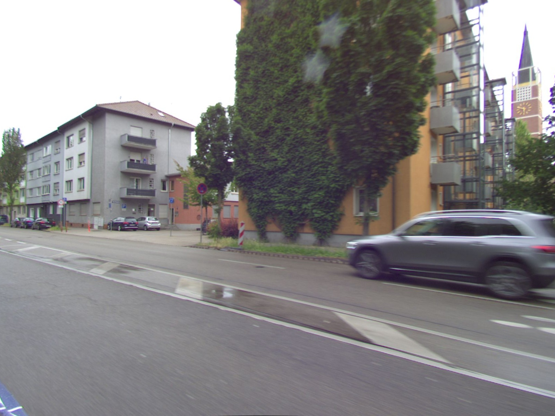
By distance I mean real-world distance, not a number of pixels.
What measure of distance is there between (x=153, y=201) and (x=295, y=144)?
27.9 metres

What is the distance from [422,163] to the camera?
17.1 m

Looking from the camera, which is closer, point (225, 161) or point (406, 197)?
point (406, 197)

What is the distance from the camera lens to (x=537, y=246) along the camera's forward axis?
637 cm

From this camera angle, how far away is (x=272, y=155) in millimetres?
19481

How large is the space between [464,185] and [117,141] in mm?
34808

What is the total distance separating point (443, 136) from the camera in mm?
19850

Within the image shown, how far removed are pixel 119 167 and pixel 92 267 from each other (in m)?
32.0

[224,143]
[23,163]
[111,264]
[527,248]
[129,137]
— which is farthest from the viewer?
[23,163]

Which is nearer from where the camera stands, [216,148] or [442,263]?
[442,263]

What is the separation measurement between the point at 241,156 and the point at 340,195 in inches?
210

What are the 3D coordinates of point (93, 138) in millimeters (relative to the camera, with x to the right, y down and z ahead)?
(-21850, -7951, 39967)

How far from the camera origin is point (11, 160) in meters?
51.5

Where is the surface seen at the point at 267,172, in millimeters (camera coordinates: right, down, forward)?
(-583, -1966, 19984)

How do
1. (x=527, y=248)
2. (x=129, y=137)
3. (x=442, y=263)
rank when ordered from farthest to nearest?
(x=129, y=137), (x=442, y=263), (x=527, y=248)

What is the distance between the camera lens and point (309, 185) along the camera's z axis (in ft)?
59.8

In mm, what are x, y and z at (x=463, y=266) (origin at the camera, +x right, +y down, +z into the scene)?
(3713, 1132, 7115)

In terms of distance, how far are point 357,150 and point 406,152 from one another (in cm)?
178

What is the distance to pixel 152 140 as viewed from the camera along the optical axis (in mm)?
42011

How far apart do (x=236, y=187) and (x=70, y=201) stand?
32.7 m

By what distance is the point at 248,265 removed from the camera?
37.3 feet

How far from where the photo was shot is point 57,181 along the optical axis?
47484 millimetres

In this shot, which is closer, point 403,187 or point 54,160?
point 403,187
